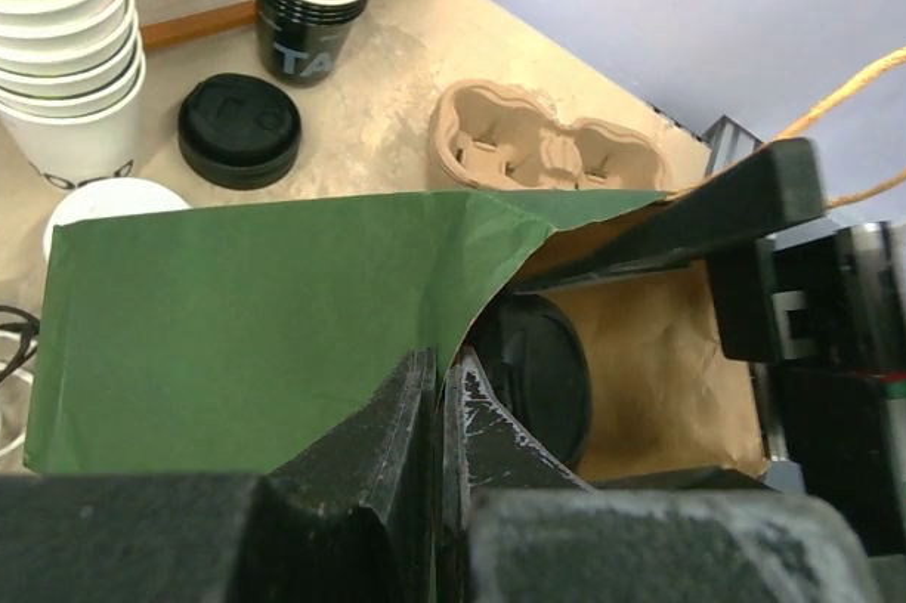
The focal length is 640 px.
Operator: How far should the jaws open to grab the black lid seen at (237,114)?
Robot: 8.5 cm.
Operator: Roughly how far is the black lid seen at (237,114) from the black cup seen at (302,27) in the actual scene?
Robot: 8.0 cm.
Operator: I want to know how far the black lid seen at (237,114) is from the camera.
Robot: 46.7 cm.
